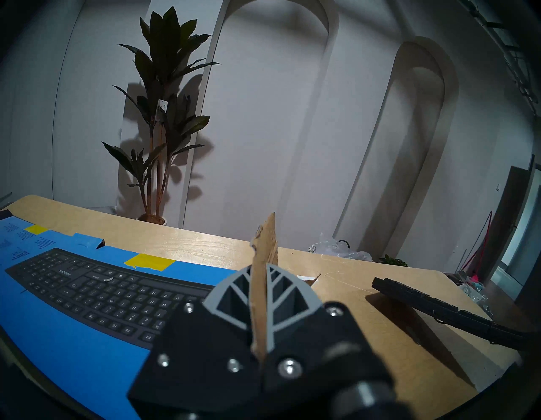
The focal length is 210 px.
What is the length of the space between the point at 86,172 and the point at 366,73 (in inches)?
93.01

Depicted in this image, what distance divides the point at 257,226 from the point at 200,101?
1.129 metres

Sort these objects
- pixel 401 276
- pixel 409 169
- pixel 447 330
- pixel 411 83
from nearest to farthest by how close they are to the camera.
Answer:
pixel 447 330 → pixel 401 276 → pixel 411 83 → pixel 409 169

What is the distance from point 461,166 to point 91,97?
335.5 centimetres

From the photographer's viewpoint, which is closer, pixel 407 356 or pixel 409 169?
pixel 407 356

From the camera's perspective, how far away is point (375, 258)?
221.8 centimetres

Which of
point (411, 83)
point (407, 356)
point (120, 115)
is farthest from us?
point (411, 83)

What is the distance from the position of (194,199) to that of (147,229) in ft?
4.634

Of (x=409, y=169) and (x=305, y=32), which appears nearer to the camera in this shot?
(x=305, y=32)

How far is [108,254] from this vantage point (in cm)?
30.1

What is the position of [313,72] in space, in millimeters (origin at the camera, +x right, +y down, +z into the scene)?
(371, -1049, 1493)

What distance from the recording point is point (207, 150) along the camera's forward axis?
1623 millimetres

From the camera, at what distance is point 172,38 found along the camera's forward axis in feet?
3.004

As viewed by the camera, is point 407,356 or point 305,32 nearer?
point 407,356

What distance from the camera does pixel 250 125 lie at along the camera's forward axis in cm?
159.0

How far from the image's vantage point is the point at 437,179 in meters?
1.727

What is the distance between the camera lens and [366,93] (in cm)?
140.4

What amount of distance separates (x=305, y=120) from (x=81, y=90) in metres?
1.822

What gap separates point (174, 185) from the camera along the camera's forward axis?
1500 mm

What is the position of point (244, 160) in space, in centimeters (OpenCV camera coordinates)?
(-18.0, -39.7, 168.3)

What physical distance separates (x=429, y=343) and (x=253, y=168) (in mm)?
1583

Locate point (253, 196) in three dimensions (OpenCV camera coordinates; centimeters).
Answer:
(-10.7, -10.2, 180.5)

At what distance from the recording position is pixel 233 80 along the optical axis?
145.9 centimetres
